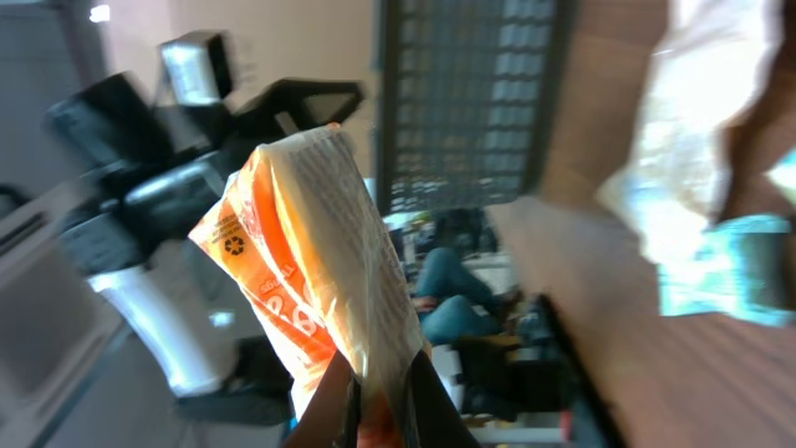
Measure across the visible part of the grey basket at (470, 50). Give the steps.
Physical size ~ 26.2 cm
Opposite edges: (381, 107), (554, 107)
Apparent size = 554 - 381 = 173 px
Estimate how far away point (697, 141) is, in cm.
29.2
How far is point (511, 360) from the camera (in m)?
0.515
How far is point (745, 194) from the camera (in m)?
0.293
